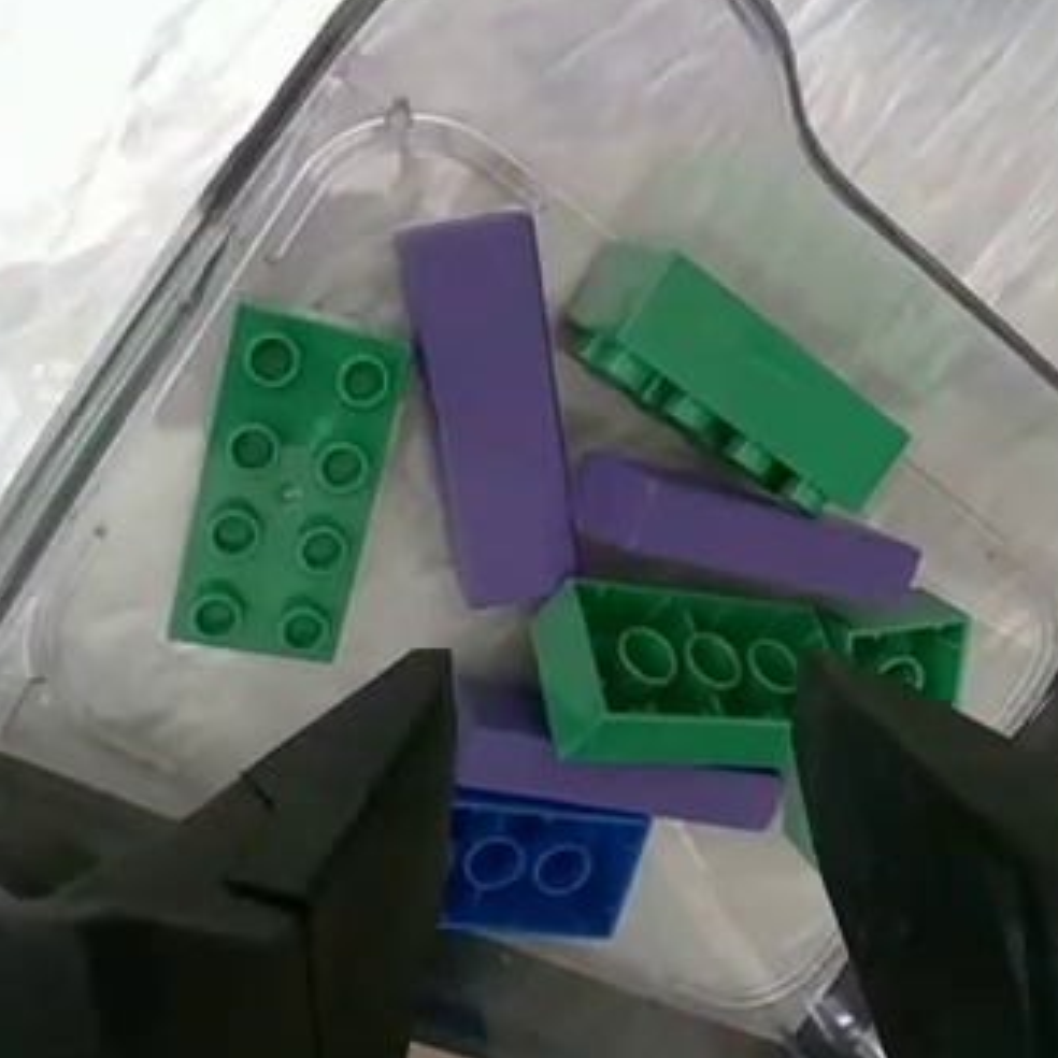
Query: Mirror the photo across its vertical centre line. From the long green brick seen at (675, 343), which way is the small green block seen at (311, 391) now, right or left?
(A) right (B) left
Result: A
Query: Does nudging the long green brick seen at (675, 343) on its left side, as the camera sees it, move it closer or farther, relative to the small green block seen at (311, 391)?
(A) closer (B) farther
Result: B
